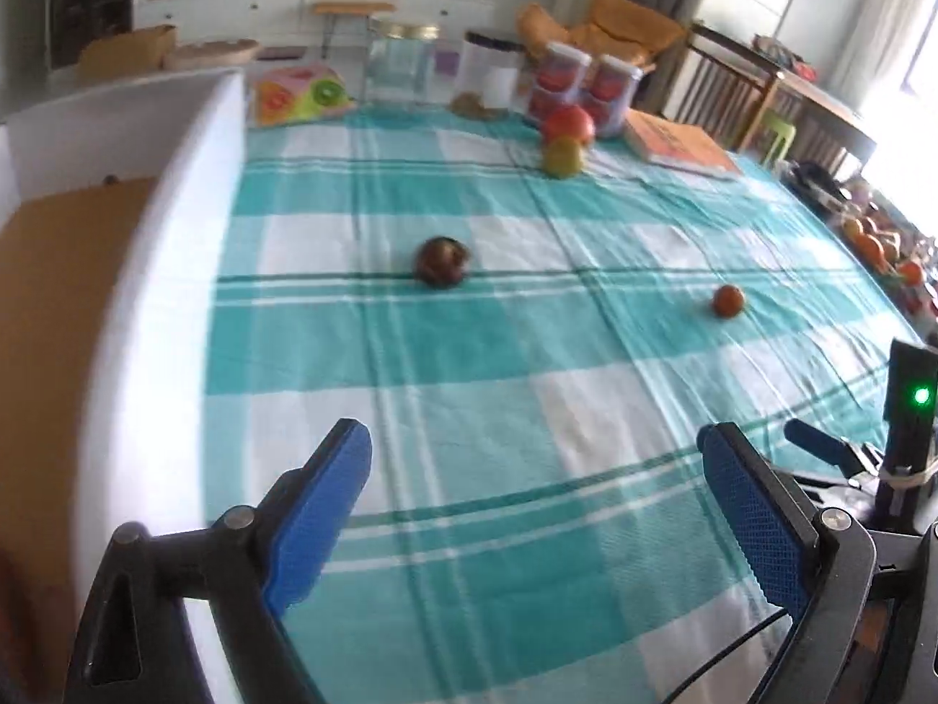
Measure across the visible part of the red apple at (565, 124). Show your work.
Real span ≈ 6.4 cm
Edge pixels: (542, 123), (595, 126)
Span in pixels = √((595 − 542)² + (126 − 123)²) = 53 px
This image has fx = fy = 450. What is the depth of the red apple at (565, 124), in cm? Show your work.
Distance from the camera = focal length × real span ÷ span in pixels = 450 × 6.4 ÷ 53 = 54.3 cm
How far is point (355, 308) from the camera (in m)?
0.277
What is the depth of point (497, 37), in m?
0.491
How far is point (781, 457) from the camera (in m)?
0.286
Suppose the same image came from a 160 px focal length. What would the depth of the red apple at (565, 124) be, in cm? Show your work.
Distance from the camera = focal length × real span ÷ span in pixels = 160 × 6.4 ÷ 53 = 19.3 cm
